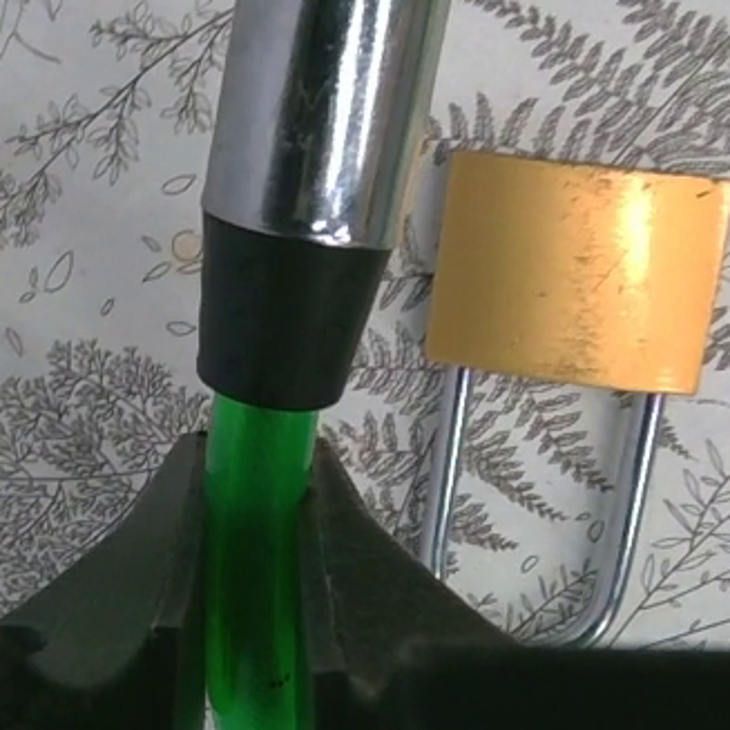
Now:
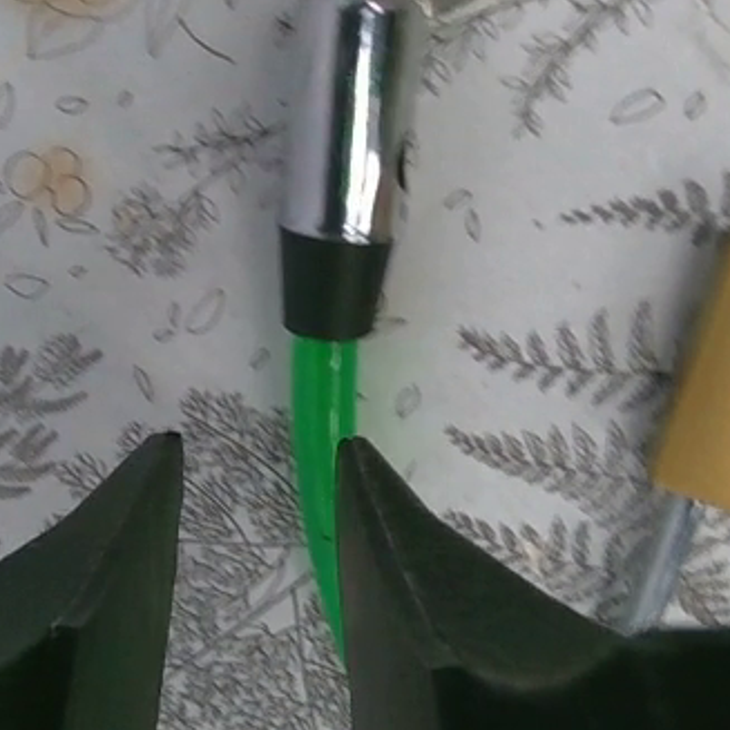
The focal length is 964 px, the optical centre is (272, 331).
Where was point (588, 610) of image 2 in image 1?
[406, 495]
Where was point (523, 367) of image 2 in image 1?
hidden
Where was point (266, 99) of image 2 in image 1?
[90, 89]
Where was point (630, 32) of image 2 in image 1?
hidden
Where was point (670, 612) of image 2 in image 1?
[472, 483]
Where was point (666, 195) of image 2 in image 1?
hidden
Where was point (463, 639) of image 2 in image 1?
on the gripper
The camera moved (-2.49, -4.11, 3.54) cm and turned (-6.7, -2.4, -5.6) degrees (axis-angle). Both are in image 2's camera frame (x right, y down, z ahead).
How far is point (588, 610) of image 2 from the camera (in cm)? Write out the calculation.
Same point in image 1: (406, 495)
Lens distortion: small
Without the rotation = (406, 495) rotated by (6.7, 2.4, 5.6) degrees = (434, 396)
Disparity in y = 396 - 610 = -214 px
Pixels from centre = 396 - 331 = 65 px
Depth = (focal length × move down - pixels from centre × move ahead) / disparity = (964 × (-4.11) - 65 × 3.54) / (-214) = (-3962.04 - 230.1) / (-214) = -4192.14 / (-214) = 19.6 cm
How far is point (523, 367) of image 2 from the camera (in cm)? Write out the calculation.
Same point in image 1: hidden, so can't triangulate
Depth ≈ 18.0 cm
